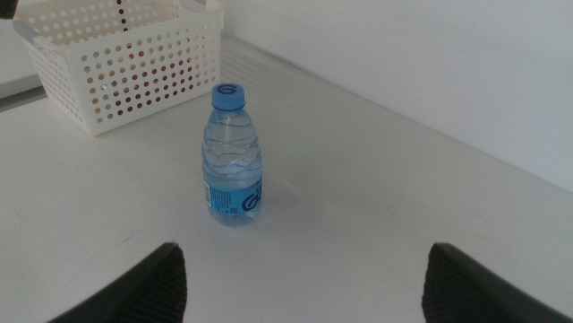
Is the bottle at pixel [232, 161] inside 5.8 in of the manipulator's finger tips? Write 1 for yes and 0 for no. 0
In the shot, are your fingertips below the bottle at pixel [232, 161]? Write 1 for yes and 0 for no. 1
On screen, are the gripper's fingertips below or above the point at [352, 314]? above
